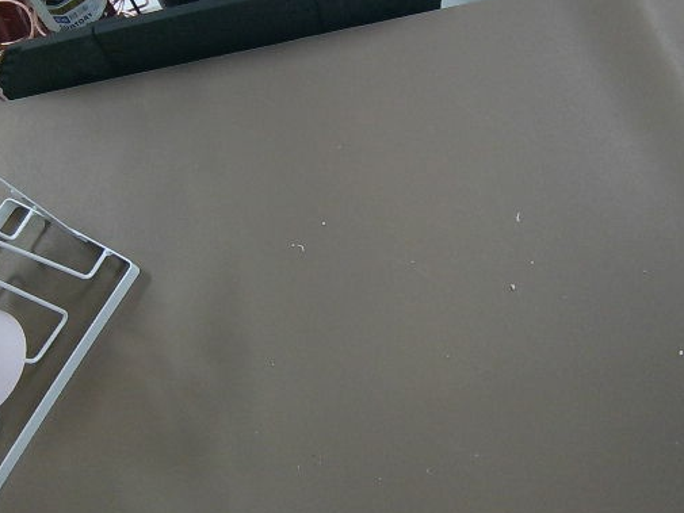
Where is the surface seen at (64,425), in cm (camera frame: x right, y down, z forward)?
(-20.2, 12.3, 45.6)

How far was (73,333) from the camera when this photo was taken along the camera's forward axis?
0.48m

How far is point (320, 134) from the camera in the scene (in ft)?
1.69

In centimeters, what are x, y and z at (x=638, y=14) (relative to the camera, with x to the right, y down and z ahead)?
(24.5, -20.1, 52.3)

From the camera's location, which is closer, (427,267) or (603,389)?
(603,389)

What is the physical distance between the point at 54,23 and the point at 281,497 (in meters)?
0.45

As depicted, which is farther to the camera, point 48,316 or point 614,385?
point 48,316

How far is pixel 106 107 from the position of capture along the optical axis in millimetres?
548

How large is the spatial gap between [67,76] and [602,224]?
45.9 centimetres

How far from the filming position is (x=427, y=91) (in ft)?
1.70

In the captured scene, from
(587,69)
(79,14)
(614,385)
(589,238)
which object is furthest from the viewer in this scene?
(79,14)

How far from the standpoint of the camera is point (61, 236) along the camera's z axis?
0.51 m

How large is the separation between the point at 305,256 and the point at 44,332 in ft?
0.69

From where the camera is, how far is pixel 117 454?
445mm

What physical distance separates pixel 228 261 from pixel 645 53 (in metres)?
0.37

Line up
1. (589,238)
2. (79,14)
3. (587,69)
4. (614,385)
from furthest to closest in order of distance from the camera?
(79,14) > (587,69) > (589,238) > (614,385)

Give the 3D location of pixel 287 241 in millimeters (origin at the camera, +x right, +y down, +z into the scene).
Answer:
(-42, -12, 487)

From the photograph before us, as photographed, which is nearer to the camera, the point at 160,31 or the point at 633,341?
the point at 633,341

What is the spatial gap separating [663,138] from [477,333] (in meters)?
0.21

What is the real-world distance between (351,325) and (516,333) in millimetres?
117

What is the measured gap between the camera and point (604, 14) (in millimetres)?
526

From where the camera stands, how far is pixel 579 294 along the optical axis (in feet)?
1.47

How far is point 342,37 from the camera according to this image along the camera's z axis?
1.794 ft
